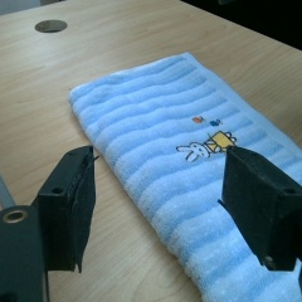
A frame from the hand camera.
What's the camera's distance to the spot at pixel (49,43)? Roughly is fine.
0.38 m

From the towel at (166,112), how far is the spot at pixel (200,213)? Roughly is fine.
0.11 m

Can you tell how far the spot at pixel (52,144) is from the camera? Roughly is fine.
0.25 m

How far from the camera would you say the towel at (166,112) is? Roughly is fine.
0.26 m

What's the distance to the spot at pixel (200,213) from the camera position? Roughly is fine.
0.19 m

